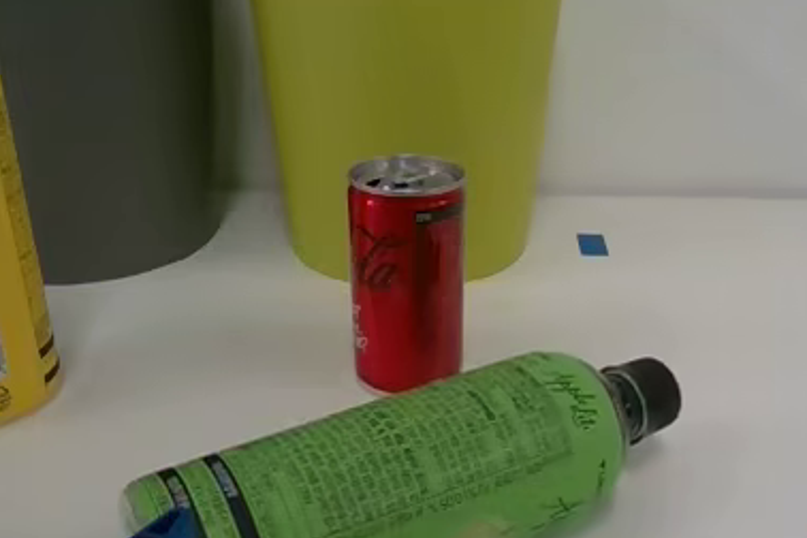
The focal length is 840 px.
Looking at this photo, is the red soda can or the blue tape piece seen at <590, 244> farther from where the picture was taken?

The blue tape piece

